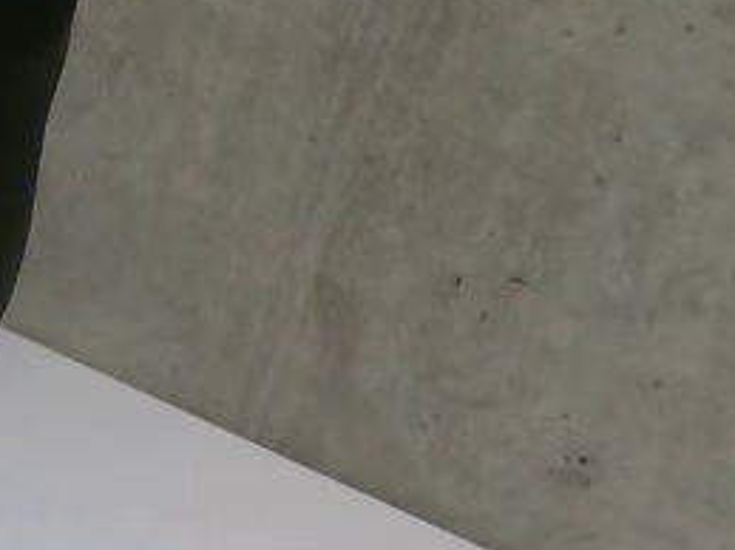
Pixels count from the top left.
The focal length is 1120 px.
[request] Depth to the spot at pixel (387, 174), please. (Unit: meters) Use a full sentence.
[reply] The camera sees the spot at pixel (387, 174) at a depth of 0.707 m.
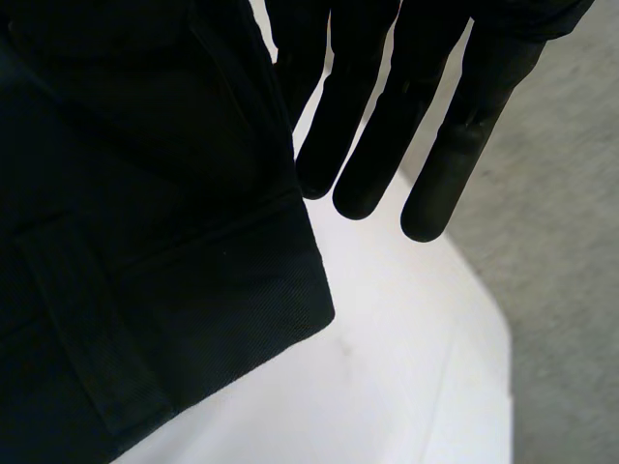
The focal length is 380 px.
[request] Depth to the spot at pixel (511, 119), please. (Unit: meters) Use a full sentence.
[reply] The camera sees the spot at pixel (511, 119) at a depth of 0.534 m.
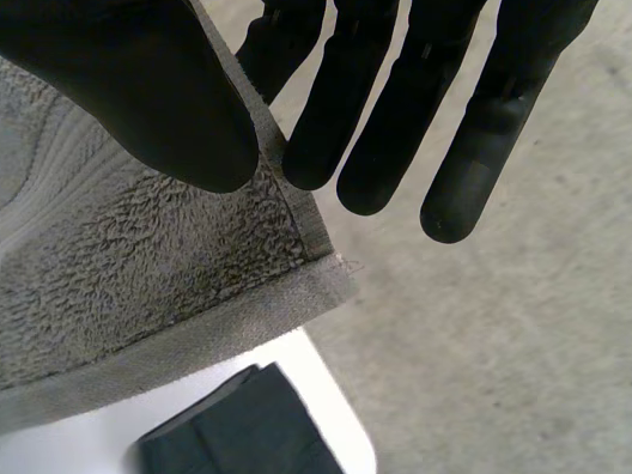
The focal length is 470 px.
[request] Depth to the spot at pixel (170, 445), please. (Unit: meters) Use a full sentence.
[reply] The camera sees the spot at pixel (170, 445) at a depth of 0.377 m.
